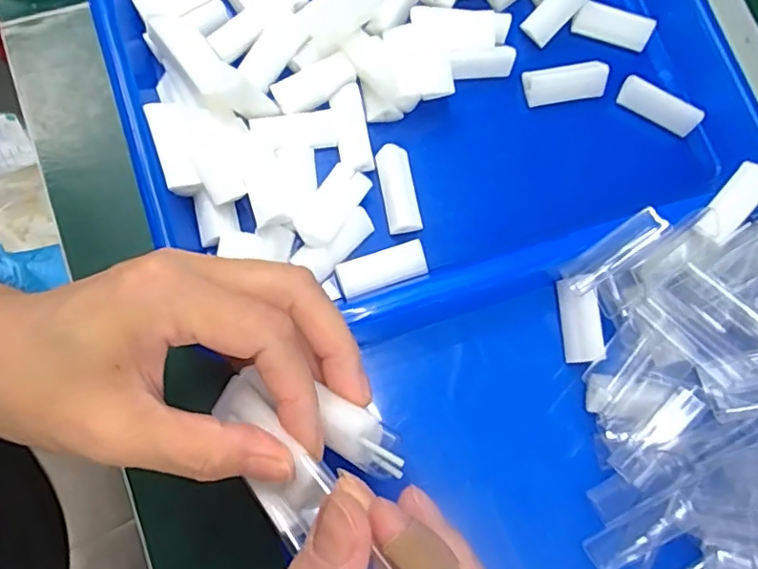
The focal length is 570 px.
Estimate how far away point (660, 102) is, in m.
0.325
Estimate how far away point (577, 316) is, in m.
0.292
